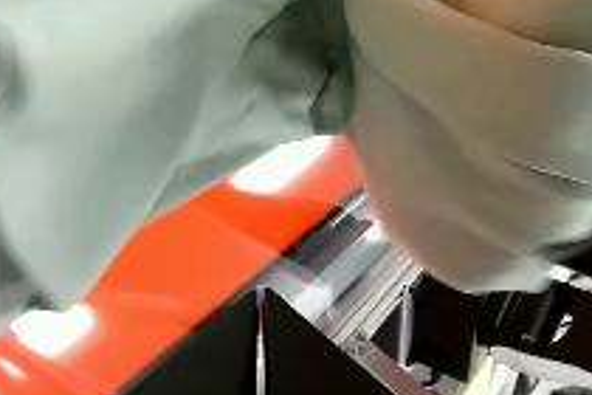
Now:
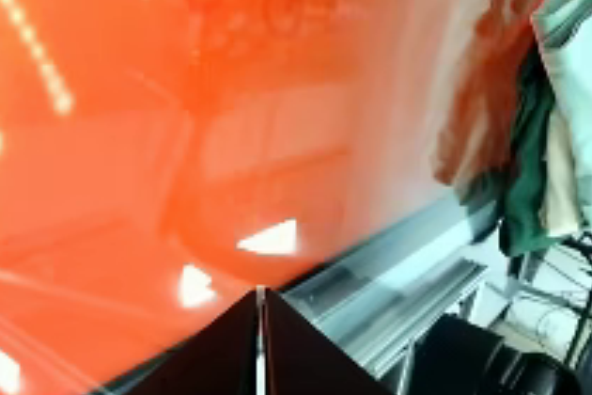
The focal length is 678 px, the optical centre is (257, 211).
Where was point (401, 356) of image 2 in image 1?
[398, 302]
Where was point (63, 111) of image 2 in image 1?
out of view
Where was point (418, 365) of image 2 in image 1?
[419, 304]
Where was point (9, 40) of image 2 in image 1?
out of view
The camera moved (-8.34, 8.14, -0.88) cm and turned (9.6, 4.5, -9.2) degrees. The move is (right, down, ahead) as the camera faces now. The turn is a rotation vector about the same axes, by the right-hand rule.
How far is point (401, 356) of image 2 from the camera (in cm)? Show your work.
Match in image 1: (398, 302)
Lens distortion: small
Without the rotation = (398, 302) rotated by (-9.6, -4.5, 9.2) degrees = (322, 437)
Disparity in y = 437 - 356 = 81 px
Pixels from centre = 437 - 211 = 226 px
Depth = (focal length · move down - pixels from centre · move ahead) / disparity = (678 · 8.14 - 226 · (-0.88)) / 81 = (5518.92 - (-198.88)) / 81 = 5717.8 / 81 = 70.6 cm
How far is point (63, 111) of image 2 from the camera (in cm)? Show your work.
Match in image 1: out of view, so can't triangulate
Depth ≈ 28.5 cm
